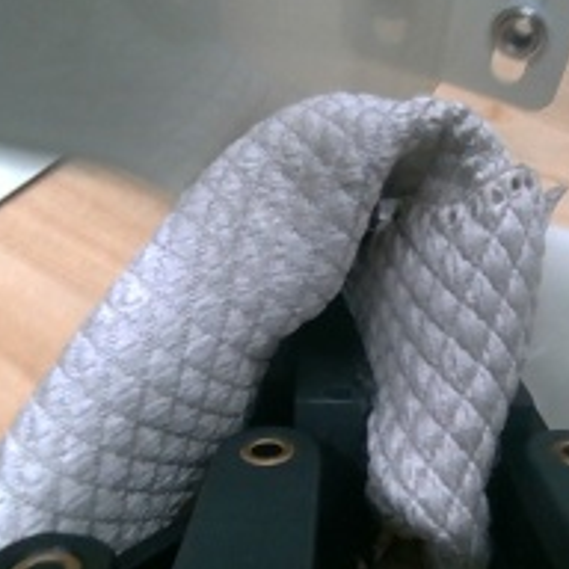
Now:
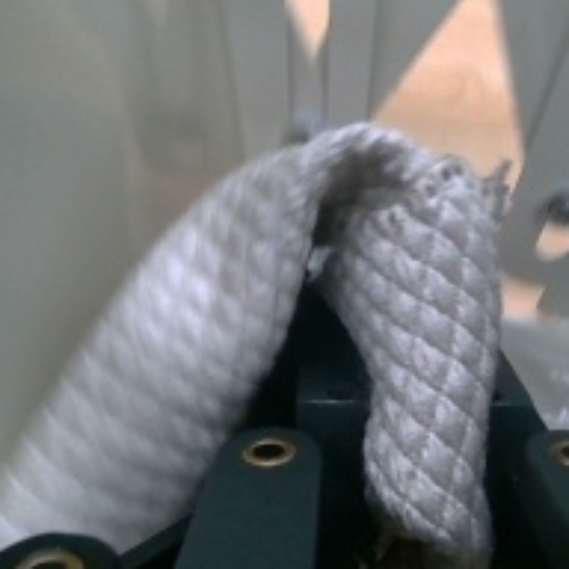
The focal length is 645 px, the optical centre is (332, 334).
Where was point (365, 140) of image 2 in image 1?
moved
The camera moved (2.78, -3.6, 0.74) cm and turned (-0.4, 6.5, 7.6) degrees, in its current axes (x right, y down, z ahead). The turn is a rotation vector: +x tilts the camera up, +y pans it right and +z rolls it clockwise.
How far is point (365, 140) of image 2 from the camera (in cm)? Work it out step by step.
Same point in image 1: it moved, so can't triangulate
Depth by eye ≈ 7.7 cm
